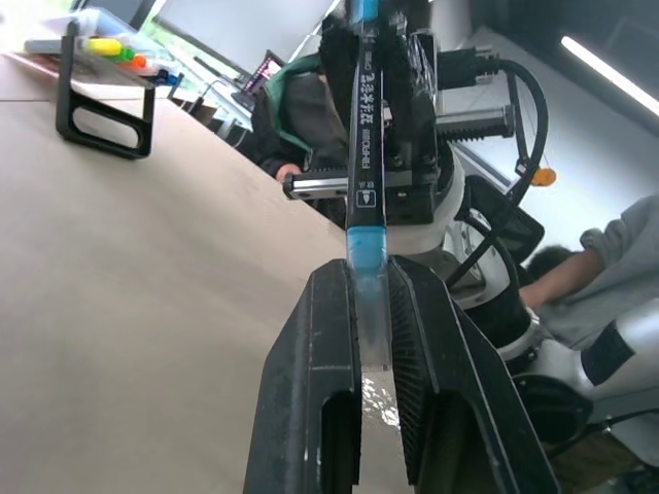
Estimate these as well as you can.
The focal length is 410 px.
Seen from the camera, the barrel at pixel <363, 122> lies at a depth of 0.111 m.
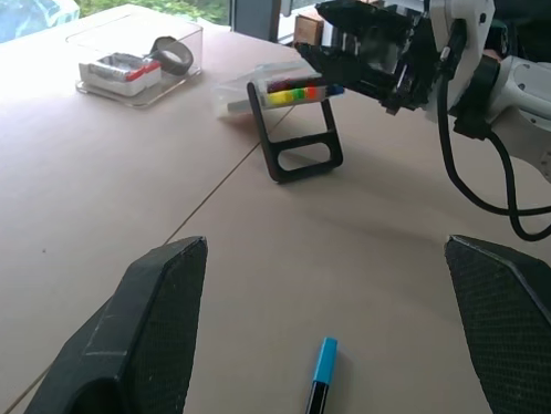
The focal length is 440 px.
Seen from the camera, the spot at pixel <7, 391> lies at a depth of 0.229 m.
